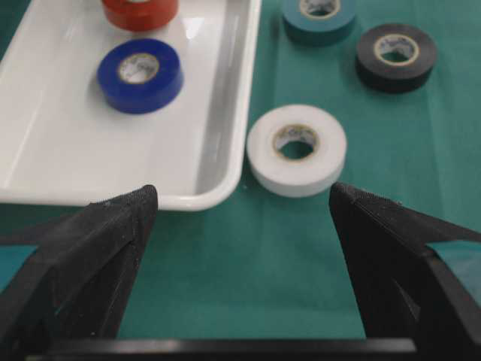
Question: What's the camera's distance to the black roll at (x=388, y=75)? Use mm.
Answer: 396

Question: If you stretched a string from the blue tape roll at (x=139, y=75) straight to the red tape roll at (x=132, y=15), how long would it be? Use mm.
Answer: 57

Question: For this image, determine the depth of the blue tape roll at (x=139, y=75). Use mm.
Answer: 439

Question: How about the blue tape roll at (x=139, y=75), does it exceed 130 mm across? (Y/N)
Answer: N

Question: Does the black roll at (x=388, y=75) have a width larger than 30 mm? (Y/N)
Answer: Y

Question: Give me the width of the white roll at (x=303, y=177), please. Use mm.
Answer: 75

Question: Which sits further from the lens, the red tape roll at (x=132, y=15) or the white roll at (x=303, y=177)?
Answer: red tape roll

